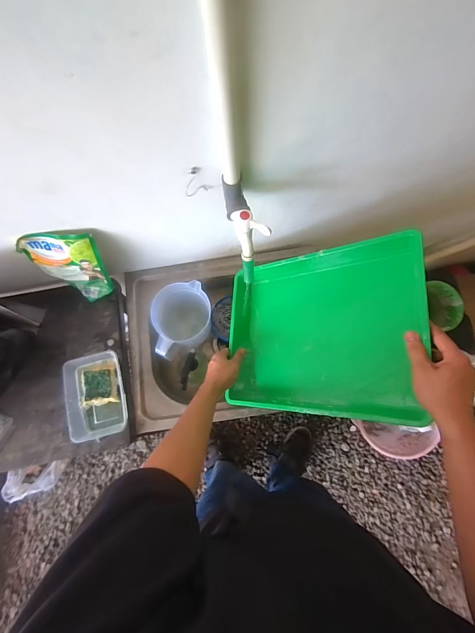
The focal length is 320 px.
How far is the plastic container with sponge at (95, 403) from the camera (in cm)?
69.2
